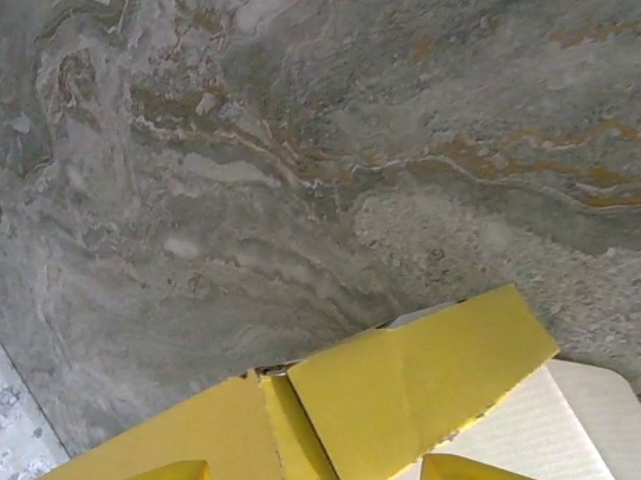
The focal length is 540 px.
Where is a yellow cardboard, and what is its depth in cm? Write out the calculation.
Position in the image: (387, 394)
Edges: (385, 329), (458, 430)
Size in pixels = √((458 - 385)² + (430 - 329)²) = 125 px
Physical size ≈ 3.0 cm
Distance = focal length · physical size / size in pixels = 540 · 3.0 / 125 = 13.0 cm
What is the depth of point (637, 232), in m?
0.175
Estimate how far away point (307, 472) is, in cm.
11.3
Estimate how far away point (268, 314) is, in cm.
31.0
